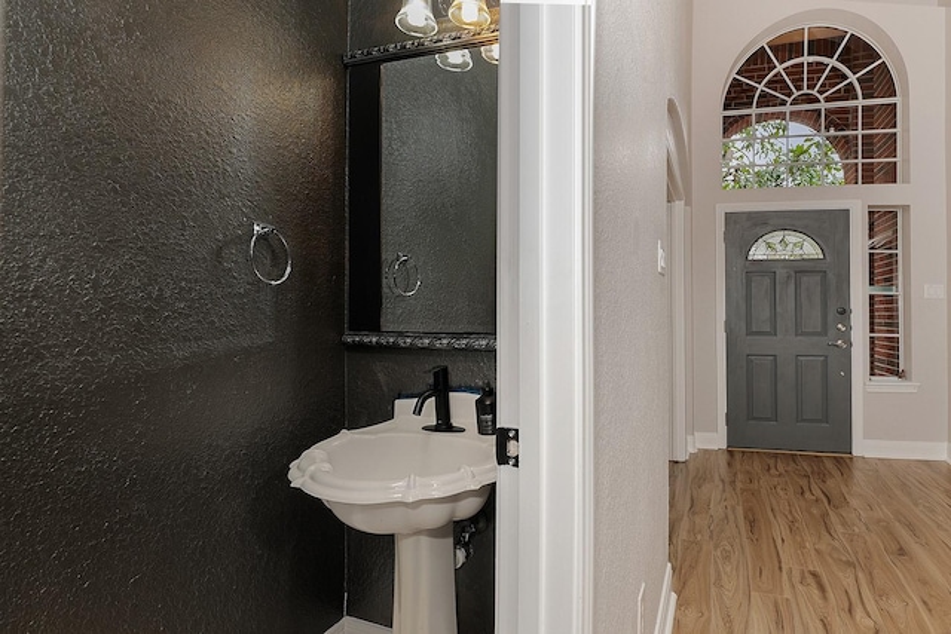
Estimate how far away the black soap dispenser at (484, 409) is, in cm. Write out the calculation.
Edge pixels: (485, 383), (485, 435)
True span ≈ 14.6 cm
Span in the image = 435 − 383 = 52 px
Focal length ≈ 630 px
Depth = focal length × true span / span in the image = 630 × 14.6 / 52 = 176.9 cm
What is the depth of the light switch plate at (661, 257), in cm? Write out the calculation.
Edge pixels: (661, 240), (662, 275)
True span ≈ 11.1 cm
Span in the image = √((662 − 661)² + (275 − 240)²) = 35 px
Depth = focal length × true span / span in the image = 630 × 11.1 / 35 = 199.8 cm
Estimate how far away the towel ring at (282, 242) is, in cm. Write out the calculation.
Edge pixels: (270, 224), (270, 286)
True span ≈ 17.2 cm
Span in the image = 286 − 224 = 62 px
Depth = focal length × true span / span in the image = 630 × 17.2 / 62 = 174.8 cm
